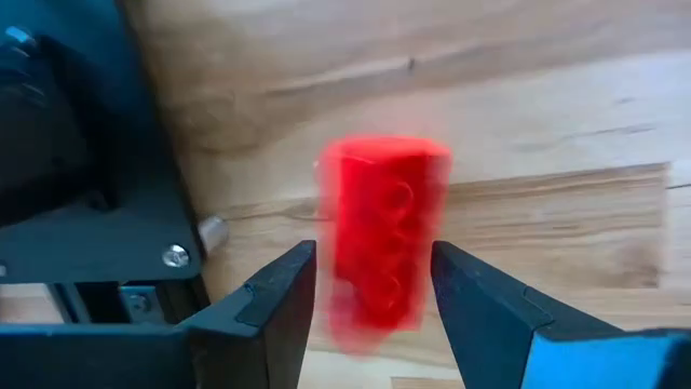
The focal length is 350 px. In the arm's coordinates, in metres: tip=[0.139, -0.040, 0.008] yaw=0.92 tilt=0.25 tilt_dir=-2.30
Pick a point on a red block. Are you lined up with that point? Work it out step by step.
Red block: pixel (380, 226)
Going straight down, the gripper lands at: (384, 245)
Offset right in the picture ≈ -0.002 m
Offset up in the picture ≈ 0.007 m
Picture right, in the arm's axes = (cos(yaw), sin(yaw)) = (cos(0.92), sin(0.92)) = (0.606, 0.796)
Picture up, in the arm's axes = (-sin(yaw), cos(yaw)) = (-0.796, 0.606)
Move = offset right × picture right + offset up × picture up = -0.002 × (0.606, 0.796) + 0.007 × (-0.796, 0.606) = (-0.007, 0.003) m
Goal = tip + move = (0.139, -0.040) + (-0.007, 0.003) = (0.132, -0.037) m
Distance to move = √((-0.007)² + 0.003²) = 0.008 m
Lined up (within 0.02 m)? 0.008 < 0.02, so yes
